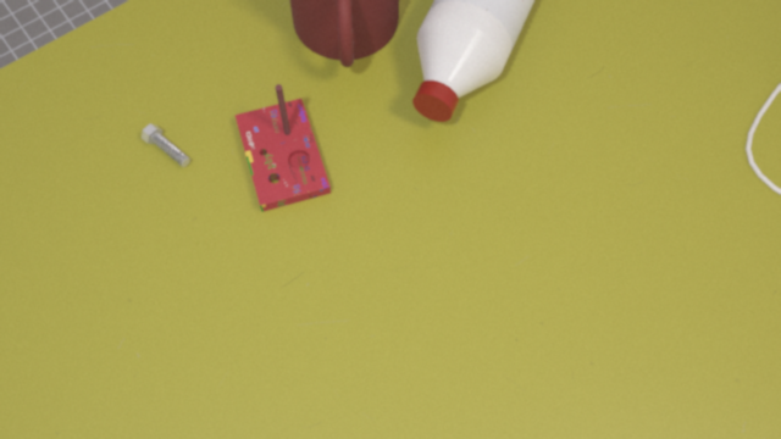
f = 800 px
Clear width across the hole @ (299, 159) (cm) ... 1.6
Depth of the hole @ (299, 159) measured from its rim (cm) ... 0.5
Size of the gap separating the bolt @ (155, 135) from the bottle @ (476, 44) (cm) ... 16.4
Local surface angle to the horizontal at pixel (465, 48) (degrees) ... 35
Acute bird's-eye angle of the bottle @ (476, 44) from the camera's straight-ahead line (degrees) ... 22
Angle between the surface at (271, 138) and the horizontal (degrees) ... 0
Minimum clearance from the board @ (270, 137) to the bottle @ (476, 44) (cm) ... 7.4
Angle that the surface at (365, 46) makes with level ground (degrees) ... 90
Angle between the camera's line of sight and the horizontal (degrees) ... 64
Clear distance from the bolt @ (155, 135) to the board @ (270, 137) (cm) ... 3.9
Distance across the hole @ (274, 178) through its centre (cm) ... 0.9
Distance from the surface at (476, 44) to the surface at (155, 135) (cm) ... 23.8
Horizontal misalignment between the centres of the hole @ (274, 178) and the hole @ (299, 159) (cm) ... 2.3
